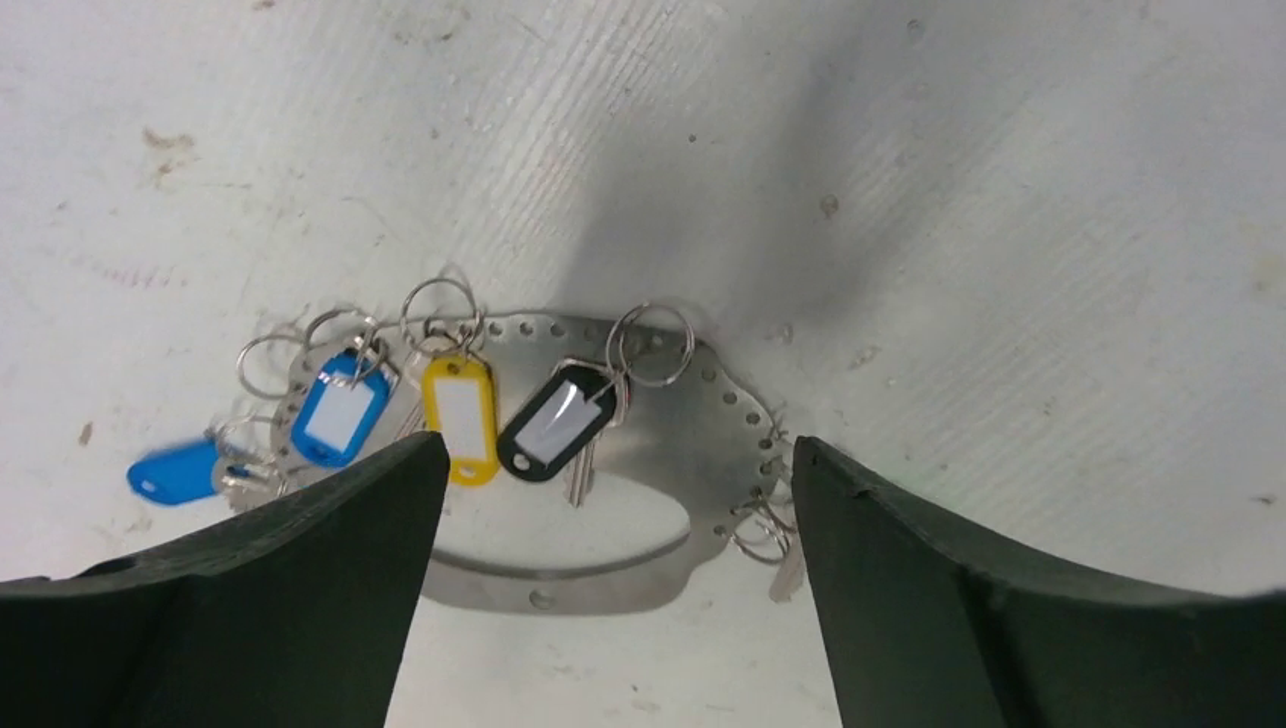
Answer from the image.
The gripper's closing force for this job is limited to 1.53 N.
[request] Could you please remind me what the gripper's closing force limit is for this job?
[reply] The gripper's closing force limit is 1.53 N.
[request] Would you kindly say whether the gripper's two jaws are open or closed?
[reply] Open
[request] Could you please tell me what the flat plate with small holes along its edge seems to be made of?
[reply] Shiny metal
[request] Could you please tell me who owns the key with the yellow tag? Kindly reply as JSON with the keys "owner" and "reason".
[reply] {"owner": null, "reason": "The photo does not show who owns the key."}
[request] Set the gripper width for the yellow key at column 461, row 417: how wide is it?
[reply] The true width of the yellow key at column 461, row 417 is 23 mm.
